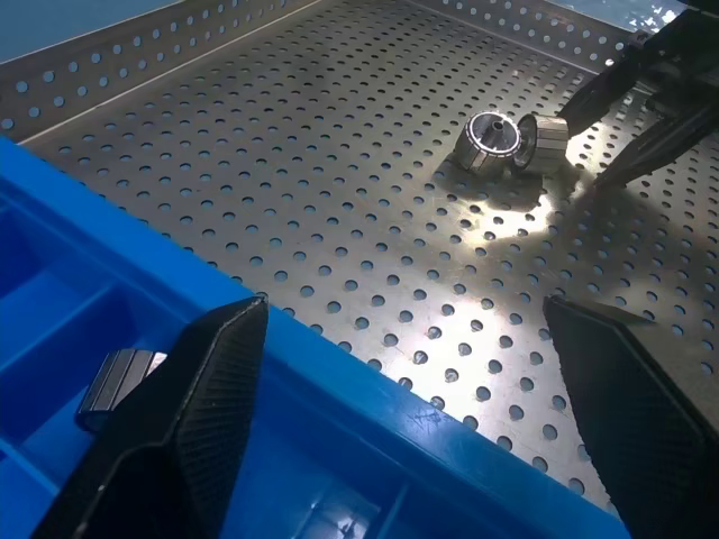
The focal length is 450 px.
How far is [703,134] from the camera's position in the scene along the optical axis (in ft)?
0.780

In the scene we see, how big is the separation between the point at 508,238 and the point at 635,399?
0.608 feet

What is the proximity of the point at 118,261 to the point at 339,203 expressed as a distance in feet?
0.422

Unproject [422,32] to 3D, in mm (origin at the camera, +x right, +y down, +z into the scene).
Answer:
(59, -221, 398)

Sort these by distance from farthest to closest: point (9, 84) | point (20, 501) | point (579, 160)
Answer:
point (579, 160), point (9, 84), point (20, 501)

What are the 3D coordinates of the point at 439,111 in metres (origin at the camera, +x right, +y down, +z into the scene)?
(0.059, -0.116, 0.317)

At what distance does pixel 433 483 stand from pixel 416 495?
0.46 inches

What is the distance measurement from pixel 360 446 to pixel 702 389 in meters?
0.082

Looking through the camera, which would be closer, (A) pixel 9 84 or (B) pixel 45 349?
(B) pixel 45 349

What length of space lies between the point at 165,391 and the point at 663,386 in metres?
0.073

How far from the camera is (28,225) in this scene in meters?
0.156

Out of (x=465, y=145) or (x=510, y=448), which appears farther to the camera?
(x=465, y=145)

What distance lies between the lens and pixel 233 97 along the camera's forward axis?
0.963 feet

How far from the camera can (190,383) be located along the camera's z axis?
0.065 meters

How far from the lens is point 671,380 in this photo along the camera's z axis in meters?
0.064

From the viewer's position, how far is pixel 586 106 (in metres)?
0.296

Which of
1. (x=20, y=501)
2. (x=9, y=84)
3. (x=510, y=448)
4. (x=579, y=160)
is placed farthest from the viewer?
(x=579, y=160)

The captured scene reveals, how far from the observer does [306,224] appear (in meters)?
0.229

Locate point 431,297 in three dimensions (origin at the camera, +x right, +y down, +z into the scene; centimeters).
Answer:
(3.5, 1.2, 21.1)

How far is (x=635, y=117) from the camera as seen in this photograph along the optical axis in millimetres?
351

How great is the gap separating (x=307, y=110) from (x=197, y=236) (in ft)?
0.421

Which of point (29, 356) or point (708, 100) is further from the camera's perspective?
point (708, 100)

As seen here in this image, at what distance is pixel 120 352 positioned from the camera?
0.131m
